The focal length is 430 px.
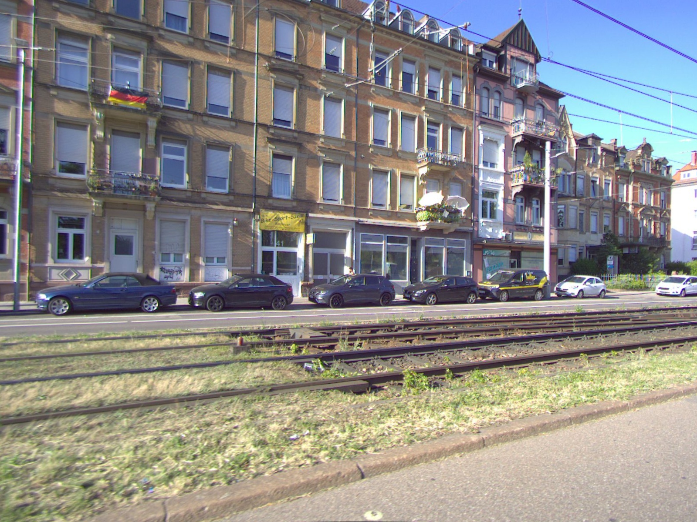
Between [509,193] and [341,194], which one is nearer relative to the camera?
[341,194]

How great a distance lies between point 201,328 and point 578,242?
4418 centimetres

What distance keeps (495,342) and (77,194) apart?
18.1 meters

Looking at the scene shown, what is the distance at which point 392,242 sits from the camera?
26292mm

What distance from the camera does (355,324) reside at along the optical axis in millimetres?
10264

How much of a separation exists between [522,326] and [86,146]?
1871cm

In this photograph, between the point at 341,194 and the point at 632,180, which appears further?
the point at 632,180

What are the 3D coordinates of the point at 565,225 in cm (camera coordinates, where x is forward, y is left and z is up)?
(4099, -2112, 333)

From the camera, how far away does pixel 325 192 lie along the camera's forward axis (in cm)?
2428

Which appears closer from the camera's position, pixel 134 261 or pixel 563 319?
pixel 563 319

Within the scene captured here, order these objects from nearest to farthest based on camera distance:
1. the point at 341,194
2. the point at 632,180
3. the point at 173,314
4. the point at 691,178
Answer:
the point at 173,314 < the point at 341,194 < the point at 632,180 < the point at 691,178

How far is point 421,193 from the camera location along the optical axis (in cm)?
2725

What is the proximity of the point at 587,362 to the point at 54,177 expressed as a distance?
20.4 meters

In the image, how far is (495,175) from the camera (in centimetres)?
3048

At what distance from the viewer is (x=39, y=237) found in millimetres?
18153

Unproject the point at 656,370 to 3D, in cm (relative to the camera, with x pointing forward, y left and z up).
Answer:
(595, -440, -151)

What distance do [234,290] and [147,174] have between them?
7.28 m

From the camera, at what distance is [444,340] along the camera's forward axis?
8.82 metres

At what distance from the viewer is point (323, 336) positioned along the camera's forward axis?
8397mm

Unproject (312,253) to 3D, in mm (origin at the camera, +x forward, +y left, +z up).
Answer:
(23990, 1968, 416)

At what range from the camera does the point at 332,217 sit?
2423cm

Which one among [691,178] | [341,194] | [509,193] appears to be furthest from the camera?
[691,178]

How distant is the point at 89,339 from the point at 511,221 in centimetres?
2904
